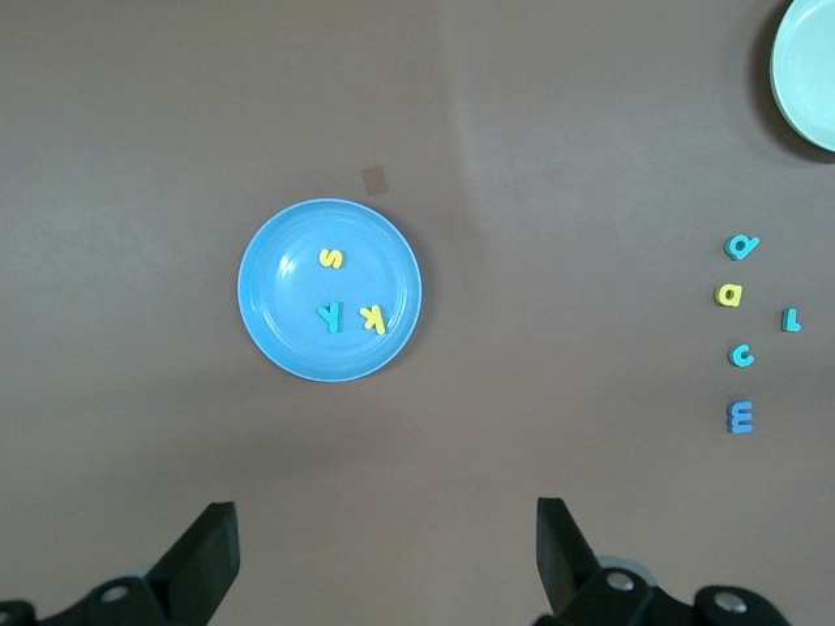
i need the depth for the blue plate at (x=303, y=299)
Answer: about 56.4 cm
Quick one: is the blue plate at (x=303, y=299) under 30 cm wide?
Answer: yes
